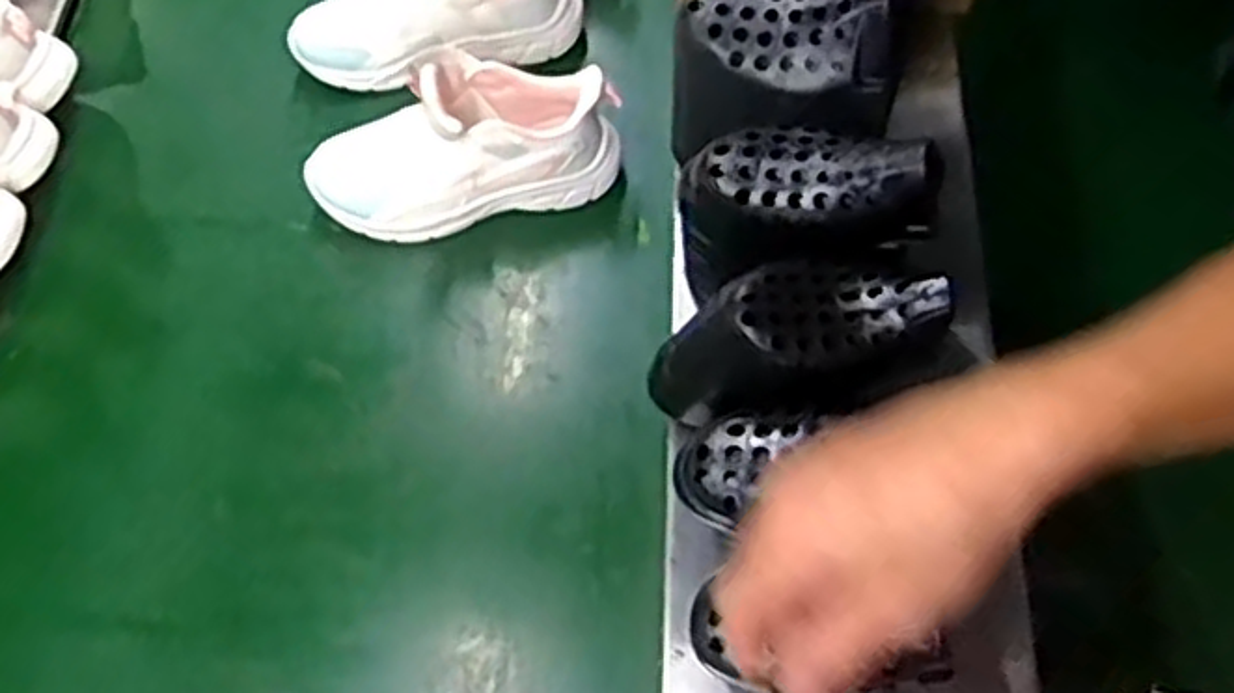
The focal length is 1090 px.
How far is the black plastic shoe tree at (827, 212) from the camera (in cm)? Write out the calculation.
Edge pixels: (684, 236), (939, 154)
True size across the line of sight ~ 17.0 cm
Size in pixels = sqrt((939 - 684)**2 + (236 - 154)**2) = 268 px
Depth = focal length * true size / size in pixels = 1090 * 17.0 / 268 = 69.1 cm
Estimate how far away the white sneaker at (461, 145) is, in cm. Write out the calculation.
Edge pixels: (303, 175), (619, 104)
True size across the line of sight ~ 26.2 cm
Size in pixels = sqrt((619 - 303)**2 + (175 - 104)**2) = 324 px
Depth = focal length * true size / size in pixels = 1090 * 26.2 / 324 = 88.1 cm
